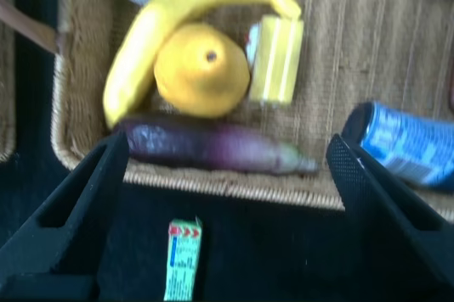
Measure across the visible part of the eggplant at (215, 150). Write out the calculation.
True size ≈ 3.5 cm
Edge pixels: (213, 170), (219, 125)
Size in the image = √((219 - 213)² + (170 - 125)²) = 45 px
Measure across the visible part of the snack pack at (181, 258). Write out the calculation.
True size ≈ 2.8 cm
Edge pixels: (168, 258), (198, 260)
Size in the image = √((198 - 168)² + (260 - 258)²) = 30 px
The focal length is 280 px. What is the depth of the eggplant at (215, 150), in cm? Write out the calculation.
Distance = focal length · true size / size in the image = 280 · 3.5 / 45 = 21.8 cm
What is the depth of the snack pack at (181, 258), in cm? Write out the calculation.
Distance = focal length · true size / size in the image = 280 · 2.8 / 30 = 26.1 cm
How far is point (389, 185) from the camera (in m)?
0.09
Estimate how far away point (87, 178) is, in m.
0.10
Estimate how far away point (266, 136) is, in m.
0.22
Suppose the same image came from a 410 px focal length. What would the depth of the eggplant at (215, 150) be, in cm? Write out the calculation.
Distance = focal length · true size / size in the image = 410 · 3.5 / 45 = 31.9 cm
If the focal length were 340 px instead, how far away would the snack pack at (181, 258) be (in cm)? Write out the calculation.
Distance = focal length · true size / size in the image = 340 · 2.8 / 30 = 31.7 cm
